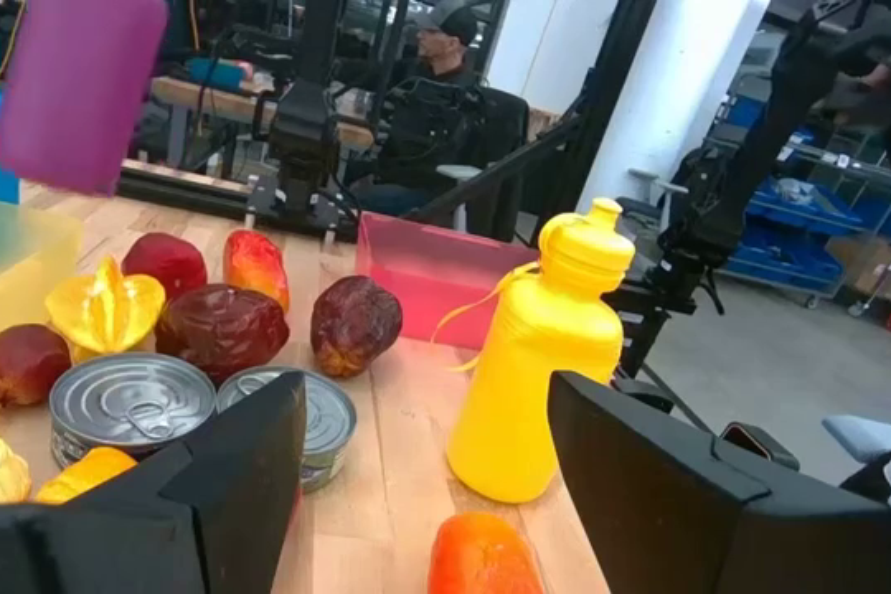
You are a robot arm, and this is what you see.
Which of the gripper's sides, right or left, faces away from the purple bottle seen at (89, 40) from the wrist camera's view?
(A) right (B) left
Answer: A
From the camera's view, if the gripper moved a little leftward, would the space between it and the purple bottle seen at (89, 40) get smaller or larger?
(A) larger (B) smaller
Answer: B
